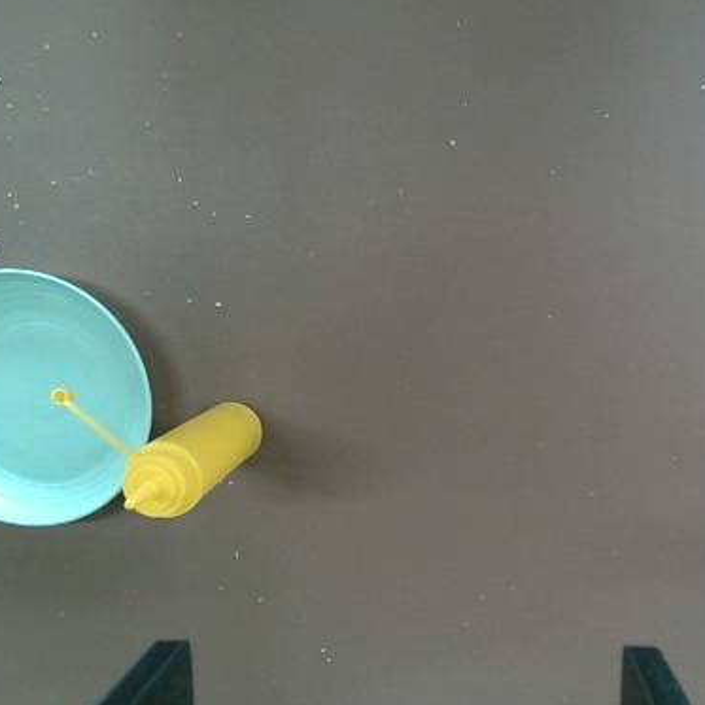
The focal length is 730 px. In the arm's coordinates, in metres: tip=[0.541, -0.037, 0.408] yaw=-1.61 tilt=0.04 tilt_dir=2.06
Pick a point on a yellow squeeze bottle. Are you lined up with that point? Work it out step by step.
Yellow squeeze bottle: pixel (182, 464)
Where the gripper would land: (460, 402)
Offset right in the picture ~ -0.164 m
Offset up in the picture ~ -0.015 m
Picture right, in the arm's axes = (cos(yaw), sin(yaw)) = (cos(-1.61), sin(-1.61)) = (-0.039, -0.999)
Picture up, in the arm's axes = (-sin(yaw), cos(yaw)) = (0.999, -0.039)
Move = offset right * picture right + offset up * picture up = -0.164 * (-0.039, -0.999) + (-0.015) * (0.999, -0.039) = (-0.009, 0.164) m
New position = tip + move = (0.541, -0.037) + (-0.009, 0.164) = (0.532, 0.127) m
Length of the move = sqrt((-0.009)**2 + 0.164**2) = 0.164 m
Lined up (within 0.02 m)? 0.164 >= 0.02, so no
